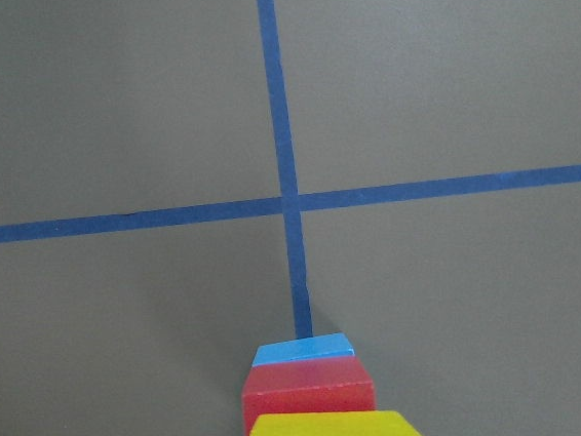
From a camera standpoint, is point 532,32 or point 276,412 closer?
point 276,412

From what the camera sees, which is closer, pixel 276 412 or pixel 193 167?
pixel 276 412

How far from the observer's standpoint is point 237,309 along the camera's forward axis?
275mm

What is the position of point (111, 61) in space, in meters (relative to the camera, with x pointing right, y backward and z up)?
(-0.106, -0.285, 0.093)

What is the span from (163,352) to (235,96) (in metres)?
0.154

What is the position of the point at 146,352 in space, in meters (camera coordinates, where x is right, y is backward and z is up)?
(-0.083, -0.274, -0.077)

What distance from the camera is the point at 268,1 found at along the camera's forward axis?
285 mm

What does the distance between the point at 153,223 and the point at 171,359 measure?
0.261 feet

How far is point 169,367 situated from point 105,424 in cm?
4.9

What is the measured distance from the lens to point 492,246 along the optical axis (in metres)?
0.274

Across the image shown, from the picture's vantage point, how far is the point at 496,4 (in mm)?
282

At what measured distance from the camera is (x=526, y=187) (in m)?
0.275

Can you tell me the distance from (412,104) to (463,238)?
84 mm

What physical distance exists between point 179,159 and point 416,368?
18.3 cm

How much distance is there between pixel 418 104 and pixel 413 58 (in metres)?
0.027

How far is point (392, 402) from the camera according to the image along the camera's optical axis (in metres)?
0.270

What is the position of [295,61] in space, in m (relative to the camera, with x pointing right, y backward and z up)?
(0.003, -0.282, 0.093)

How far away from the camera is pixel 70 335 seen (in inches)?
10.86

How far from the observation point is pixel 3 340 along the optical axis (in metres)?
0.277

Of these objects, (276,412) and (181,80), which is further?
(181,80)

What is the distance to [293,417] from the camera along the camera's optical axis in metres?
0.160
